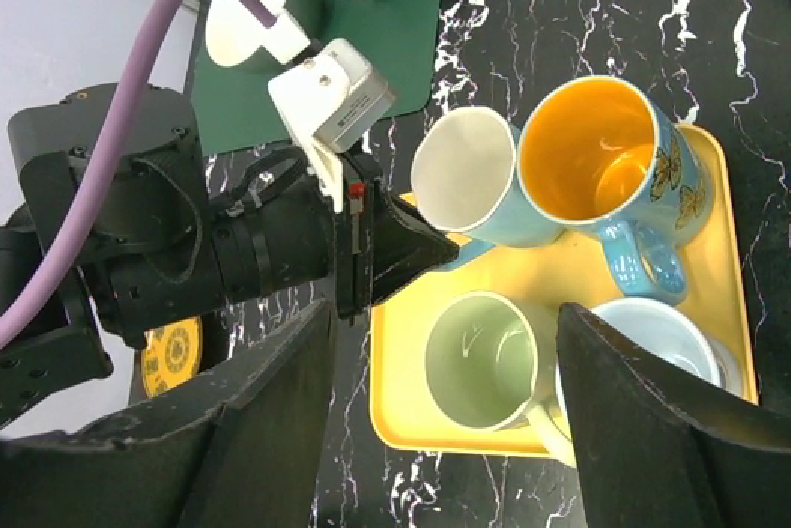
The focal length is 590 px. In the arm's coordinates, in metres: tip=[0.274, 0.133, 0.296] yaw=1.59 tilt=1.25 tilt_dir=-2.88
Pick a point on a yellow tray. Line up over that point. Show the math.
Yellow tray: pixel (558, 273)
Spot straight below the gripper: (724, 375)
Gap right in the picture: about -0.105 m
Gap up in the picture: about 0.081 m
Picture right, in the arm's axes = (cos(yaw), sin(yaw)) = (cos(1.59), sin(1.59)) = (-0.019, 1.000)
Picture up, in the arm's axes = (-sin(yaw), cos(yaw)) = (-1.000, -0.019)
Move = gap right * picture right + gap up * picture up = -0.105 * (-0.019, 1.000) + 0.081 * (-1.000, -0.019) = (-0.079, -0.107) m
Goal = tip + move = (0.274, 0.133) + (-0.079, -0.107) = (0.195, 0.026) m
Distance to move = sqrt((-0.079)^2 + (-0.107)^2) = 0.133 m
Lined up before the move (within 0.02 m)? 0.133 >= 0.02, so no
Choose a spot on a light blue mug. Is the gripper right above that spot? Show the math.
Light blue mug: pixel (465, 185)
Spot straight below the gripper: (724, 375)
Gap right in the picture: about -0.116 m
Gap up in the picture: about 0.120 m
Picture right, in the arm's axes = (cos(yaw), sin(yaw)) = (cos(1.59), sin(1.59)) = (-0.019, 1.000)
Picture up, in the arm's axes = (-sin(yaw), cos(yaw)) = (-1.000, -0.019)
Move = gap right * picture right + gap up * picture up = -0.116 * (-0.019, 1.000) + 0.120 * (-1.000, -0.019) = (-0.118, -0.118) m
Goal = tip + move = (0.274, 0.133) + (-0.118, -0.118) = (0.156, 0.015) m
Distance to move = sqrt((-0.118)^2 + (-0.118)^2) = 0.167 m
Lined up (within 0.02 m)? 0.167 >= 0.02, so no
